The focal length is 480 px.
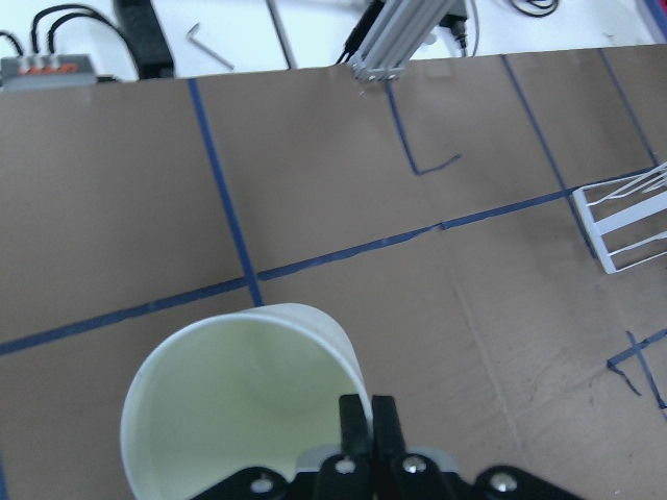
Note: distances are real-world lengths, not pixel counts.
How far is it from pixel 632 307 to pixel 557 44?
550 millimetres

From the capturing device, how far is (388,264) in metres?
0.56

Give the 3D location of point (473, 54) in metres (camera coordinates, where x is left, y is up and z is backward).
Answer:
(-0.241, 0.346, -0.845)

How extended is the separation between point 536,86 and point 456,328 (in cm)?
43.6

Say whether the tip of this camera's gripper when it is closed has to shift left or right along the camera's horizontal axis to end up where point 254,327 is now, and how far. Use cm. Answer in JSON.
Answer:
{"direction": "left", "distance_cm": 4.9}

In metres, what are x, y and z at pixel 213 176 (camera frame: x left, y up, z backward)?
(0.131, 0.080, -0.515)

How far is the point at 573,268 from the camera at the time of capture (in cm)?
67.0

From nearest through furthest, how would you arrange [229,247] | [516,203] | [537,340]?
[229,247], [537,340], [516,203]

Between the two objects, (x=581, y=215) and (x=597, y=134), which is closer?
(x=581, y=215)

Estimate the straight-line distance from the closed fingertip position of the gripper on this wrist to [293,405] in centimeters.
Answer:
7.1

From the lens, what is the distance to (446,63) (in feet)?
2.30

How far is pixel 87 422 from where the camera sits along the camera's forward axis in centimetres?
40.4

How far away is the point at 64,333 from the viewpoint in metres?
0.42

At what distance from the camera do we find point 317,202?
1.812 feet

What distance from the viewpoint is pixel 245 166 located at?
0.53 metres

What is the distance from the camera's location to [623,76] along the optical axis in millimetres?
860

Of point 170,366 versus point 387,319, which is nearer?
point 170,366

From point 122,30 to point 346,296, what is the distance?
42.2 centimetres

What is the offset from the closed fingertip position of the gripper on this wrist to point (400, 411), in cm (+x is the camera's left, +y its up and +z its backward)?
(-5.6, -11.1, -34.8)

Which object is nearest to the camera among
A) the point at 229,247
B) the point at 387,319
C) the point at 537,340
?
the point at 229,247

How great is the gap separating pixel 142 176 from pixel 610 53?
2.736 feet

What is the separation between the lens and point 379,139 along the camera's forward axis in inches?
24.15

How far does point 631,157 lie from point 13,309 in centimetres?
87.9

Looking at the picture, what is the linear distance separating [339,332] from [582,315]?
1.822ft

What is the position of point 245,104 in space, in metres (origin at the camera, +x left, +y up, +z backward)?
(0.104, 0.170, -0.556)

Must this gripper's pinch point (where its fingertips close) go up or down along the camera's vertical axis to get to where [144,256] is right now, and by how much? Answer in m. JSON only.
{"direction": "up", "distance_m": 0.053}

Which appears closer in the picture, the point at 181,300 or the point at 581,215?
the point at 181,300
